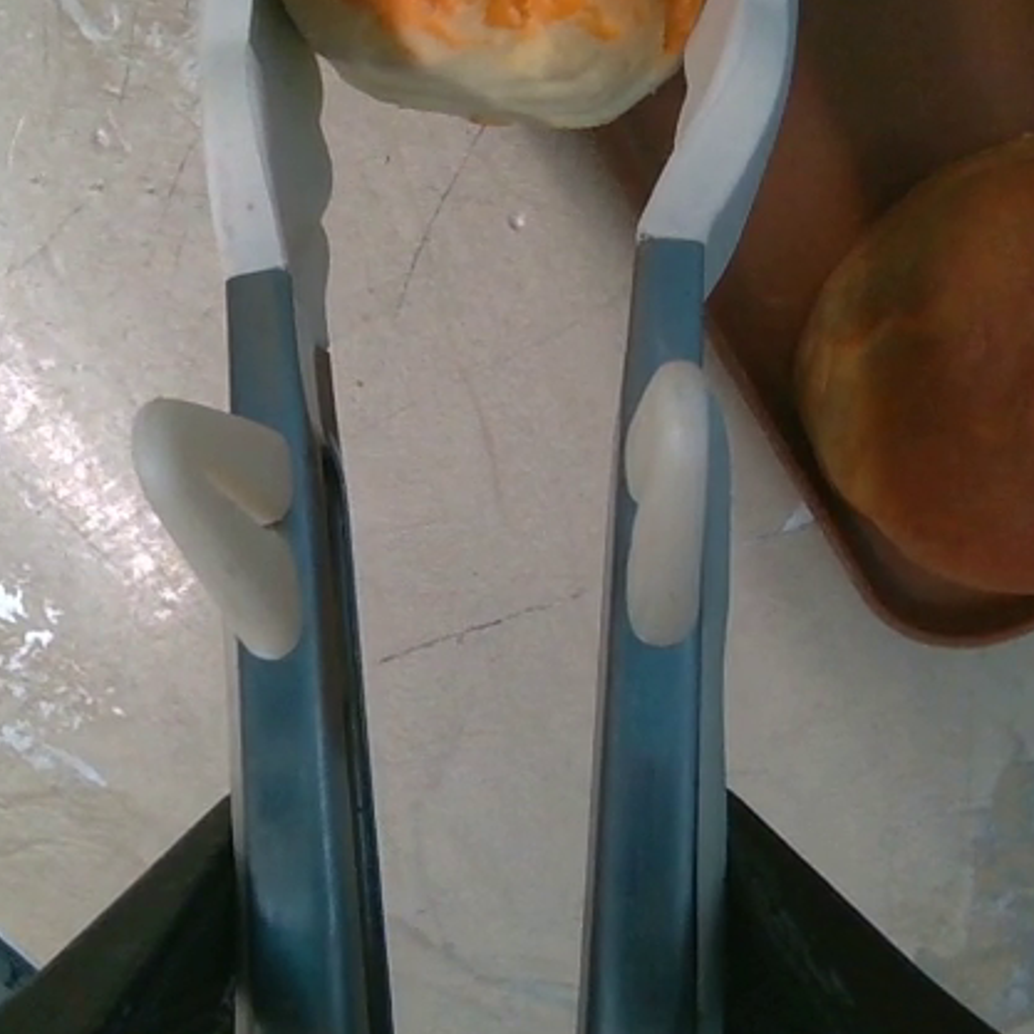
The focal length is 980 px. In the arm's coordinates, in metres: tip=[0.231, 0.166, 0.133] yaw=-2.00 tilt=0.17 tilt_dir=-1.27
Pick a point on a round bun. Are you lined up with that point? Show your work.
Round bun: pixel (546, 21)
Spot straight below the gripper: (402, 448)
Gap right in the image ≈ 0.015 m
Gap up in the image ≈ 0.077 m
Image right, in the arm's axes = (cos(yaw), sin(yaw)) = (cos(-2.00), sin(-2.00)) = (-0.416, -0.909)
Image up, in the arm's axes = (-sin(yaw), cos(yaw)) = (0.909, -0.416)
Move = gap right * image right + gap up * image up = 0.015 * (-0.416, -0.909) + 0.077 * (0.909, -0.416) = (0.064, -0.046) m
Target = tip + move = (0.231, 0.166) + (0.064, -0.046) = (0.295, 0.120) m
Distance to move = sqrt(0.064^2 + (-0.046)^2) = 0.079 m
Lined up (within 0.02 m)? 0.079 >= 0.02, so no
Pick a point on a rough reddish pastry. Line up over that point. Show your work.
Rough reddish pastry: pixel (1025, 360)
Spot straight below the gripper: (402, 448)
Gap right in the image ≈ 0.108 m
Gap up in the image ≈ 0.026 m
Image right, in the arm's axes = (cos(yaw), sin(yaw)) = (cos(-2.00), sin(-2.00)) = (-0.416, -0.909)
Image up, in the arm's axes = (-sin(yaw), cos(yaw)) = (0.909, -0.416)
Move = gap right * image right + gap up * image up = 0.108 * (-0.416, -0.909) + 0.026 * (0.909, -0.416) = (-0.021, -0.109) m
Target = tip + move = (0.231, 0.166) + (-0.021, -0.109) = (0.210, 0.057) m
Distance to move = sqrt((-0.021)^2 + (-0.109)^2) = 0.111 m
Already lined up (within 0.02 m)? 0.111 >= 0.02, so no
